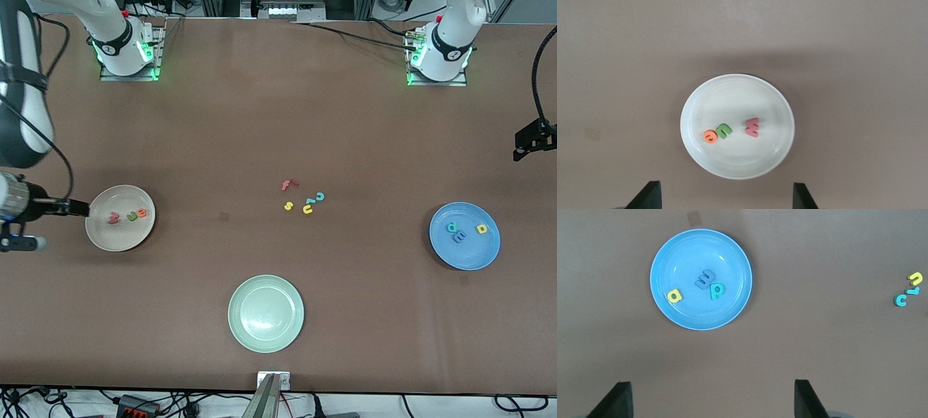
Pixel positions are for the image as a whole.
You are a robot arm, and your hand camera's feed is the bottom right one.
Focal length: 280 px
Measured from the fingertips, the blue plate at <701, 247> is 40.6 centimetres away.
